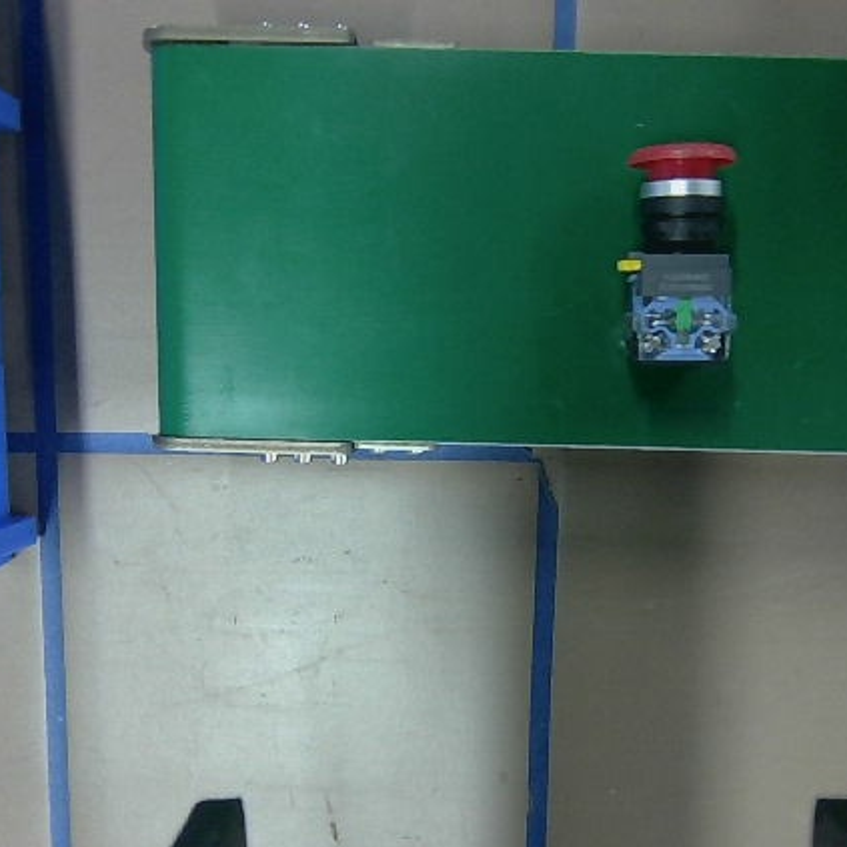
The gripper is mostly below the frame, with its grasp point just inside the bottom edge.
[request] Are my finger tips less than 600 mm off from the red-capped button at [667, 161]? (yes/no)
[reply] Yes
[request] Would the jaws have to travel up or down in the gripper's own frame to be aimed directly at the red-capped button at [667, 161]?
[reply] Up
